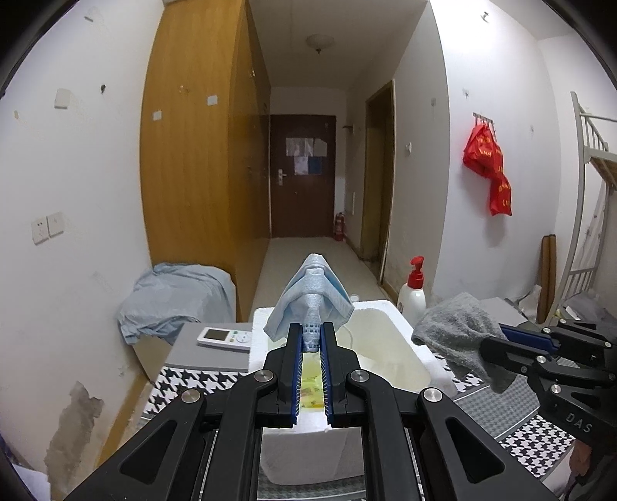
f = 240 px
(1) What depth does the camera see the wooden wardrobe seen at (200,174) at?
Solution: Its depth is about 114.3 cm.
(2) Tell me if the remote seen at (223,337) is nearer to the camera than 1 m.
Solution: yes
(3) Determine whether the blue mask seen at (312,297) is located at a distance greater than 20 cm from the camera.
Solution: no
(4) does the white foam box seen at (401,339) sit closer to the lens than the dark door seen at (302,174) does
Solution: yes
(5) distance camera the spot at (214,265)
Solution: Looks like 136.3 cm.
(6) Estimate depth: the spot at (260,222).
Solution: Somewhere near 253.9 cm.
